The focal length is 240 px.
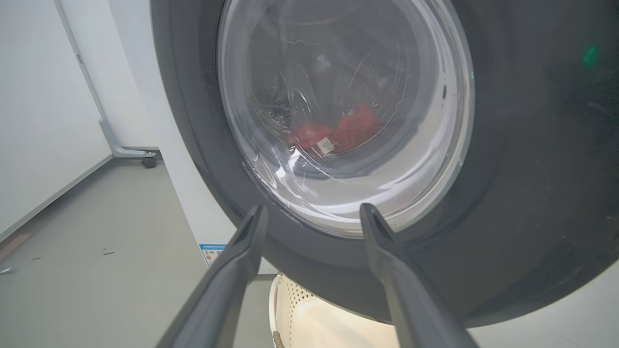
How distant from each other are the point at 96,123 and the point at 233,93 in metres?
0.93

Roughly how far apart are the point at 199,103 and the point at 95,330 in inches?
21.05

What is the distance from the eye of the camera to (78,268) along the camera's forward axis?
0.59 metres

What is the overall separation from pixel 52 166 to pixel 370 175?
1037mm

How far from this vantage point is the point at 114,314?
1.607 ft

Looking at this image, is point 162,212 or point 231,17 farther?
point 162,212

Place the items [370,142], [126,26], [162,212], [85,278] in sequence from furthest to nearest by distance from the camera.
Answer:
[162,212], [85,278], [370,142], [126,26]

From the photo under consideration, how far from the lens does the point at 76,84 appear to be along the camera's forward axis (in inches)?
31.83

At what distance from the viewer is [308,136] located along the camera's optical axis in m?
0.44

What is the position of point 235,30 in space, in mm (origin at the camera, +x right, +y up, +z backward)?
(-94, 183, -301)

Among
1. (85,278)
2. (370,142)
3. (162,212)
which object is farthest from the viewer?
(162,212)

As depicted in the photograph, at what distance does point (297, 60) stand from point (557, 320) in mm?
748

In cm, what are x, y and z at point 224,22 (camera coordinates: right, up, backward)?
(-10.5, 18.6, -28.8)

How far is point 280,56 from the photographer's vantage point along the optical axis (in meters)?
0.35

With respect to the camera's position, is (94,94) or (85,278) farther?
(94,94)

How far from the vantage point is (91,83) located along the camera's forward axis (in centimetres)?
84.9

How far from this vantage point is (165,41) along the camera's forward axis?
0.25 meters

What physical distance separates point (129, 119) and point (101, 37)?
0.30m

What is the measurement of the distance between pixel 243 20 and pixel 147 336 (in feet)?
1.95

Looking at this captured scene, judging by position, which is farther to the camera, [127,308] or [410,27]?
[127,308]

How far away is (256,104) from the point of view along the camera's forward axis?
1.241 ft

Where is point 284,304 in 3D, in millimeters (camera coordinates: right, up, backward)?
(-43, -246, -433)

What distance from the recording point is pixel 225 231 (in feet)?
1.52
